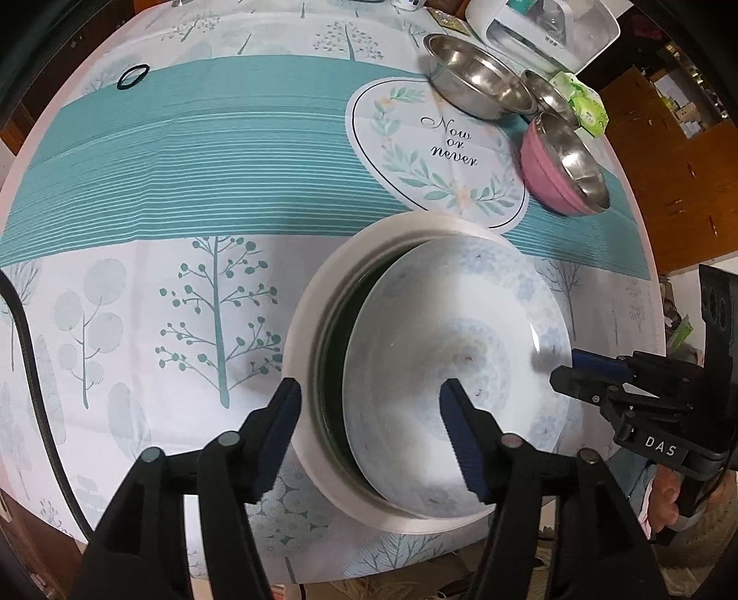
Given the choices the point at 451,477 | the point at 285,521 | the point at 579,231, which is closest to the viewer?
the point at 285,521

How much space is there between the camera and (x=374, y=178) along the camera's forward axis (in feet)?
0.640

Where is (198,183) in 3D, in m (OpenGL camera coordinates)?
(-0.118, 0.091, -0.158)

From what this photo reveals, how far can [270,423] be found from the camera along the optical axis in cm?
8.2

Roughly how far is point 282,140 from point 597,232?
0.396m

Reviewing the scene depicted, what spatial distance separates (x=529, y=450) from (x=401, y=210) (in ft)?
0.576

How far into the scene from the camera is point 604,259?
28.0 cm

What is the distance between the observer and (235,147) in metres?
0.169

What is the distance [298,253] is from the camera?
171mm

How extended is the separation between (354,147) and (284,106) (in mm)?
75

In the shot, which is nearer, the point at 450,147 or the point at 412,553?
the point at 412,553

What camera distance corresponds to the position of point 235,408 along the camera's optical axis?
147 mm

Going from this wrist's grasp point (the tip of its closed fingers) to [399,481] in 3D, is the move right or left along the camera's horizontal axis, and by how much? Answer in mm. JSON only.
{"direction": "right", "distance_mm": 19}

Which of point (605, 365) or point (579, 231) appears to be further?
point (579, 231)

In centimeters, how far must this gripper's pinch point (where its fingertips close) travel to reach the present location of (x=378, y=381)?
2.7

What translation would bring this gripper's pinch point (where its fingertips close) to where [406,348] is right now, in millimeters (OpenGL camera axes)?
(23, 14, -34)

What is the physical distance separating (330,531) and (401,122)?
0.329 meters

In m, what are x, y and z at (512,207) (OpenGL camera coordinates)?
(0.139, 0.101, -0.233)

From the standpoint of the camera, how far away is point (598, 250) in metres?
0.276

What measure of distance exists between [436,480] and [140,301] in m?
0.221

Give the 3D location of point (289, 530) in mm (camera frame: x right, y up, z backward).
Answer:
(-50, -142, -140)

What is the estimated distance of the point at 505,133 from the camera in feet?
0.845

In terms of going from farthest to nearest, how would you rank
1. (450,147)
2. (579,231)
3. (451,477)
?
(579,231)
(450,147)
(451,477)

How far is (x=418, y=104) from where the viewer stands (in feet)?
0.739

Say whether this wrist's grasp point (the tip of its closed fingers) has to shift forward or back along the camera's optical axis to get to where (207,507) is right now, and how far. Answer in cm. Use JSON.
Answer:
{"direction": "back", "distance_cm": 8.5}

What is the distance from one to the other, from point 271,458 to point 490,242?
0.170 meters

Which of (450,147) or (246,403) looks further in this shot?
(450,147)
